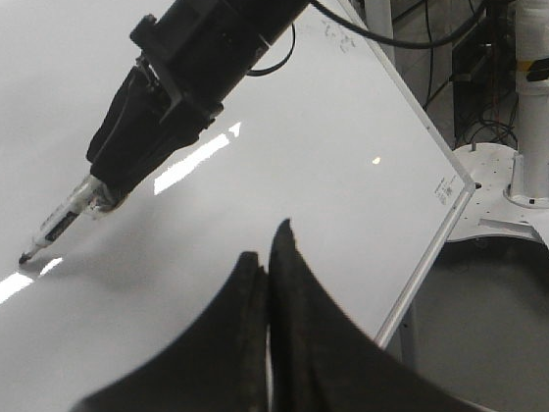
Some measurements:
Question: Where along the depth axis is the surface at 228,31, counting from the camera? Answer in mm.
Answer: 286 mm.

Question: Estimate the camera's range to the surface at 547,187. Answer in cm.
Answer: Around 204.2 cm.

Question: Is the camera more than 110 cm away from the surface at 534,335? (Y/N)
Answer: Y

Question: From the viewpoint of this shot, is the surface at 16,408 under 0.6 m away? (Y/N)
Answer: Y

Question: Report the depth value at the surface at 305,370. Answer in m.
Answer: About 0.075 m from the camera.

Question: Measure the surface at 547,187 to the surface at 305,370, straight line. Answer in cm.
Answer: 227.6 cm

